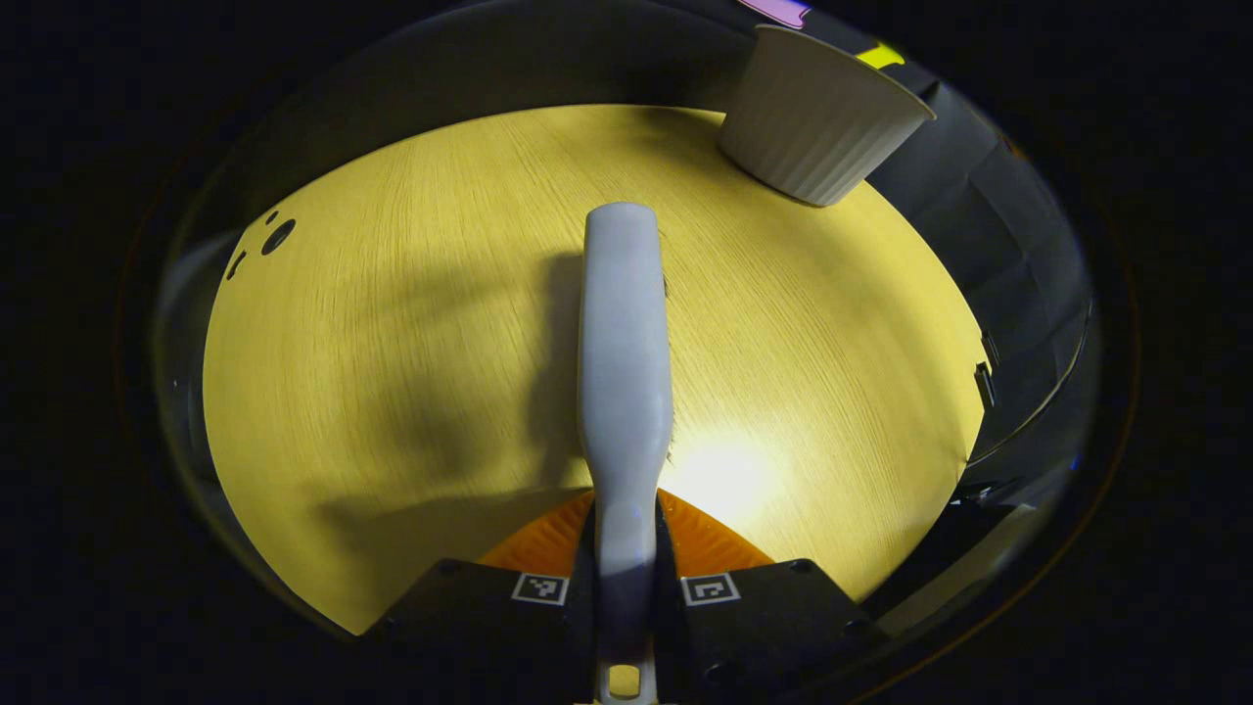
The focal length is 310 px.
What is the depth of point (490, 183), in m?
0.210
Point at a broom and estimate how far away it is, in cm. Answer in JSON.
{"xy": [623, 343], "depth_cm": 11.5}
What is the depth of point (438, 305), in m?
0.166
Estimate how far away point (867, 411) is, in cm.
19.9
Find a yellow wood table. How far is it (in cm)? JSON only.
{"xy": [392, 323], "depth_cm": 15.5}
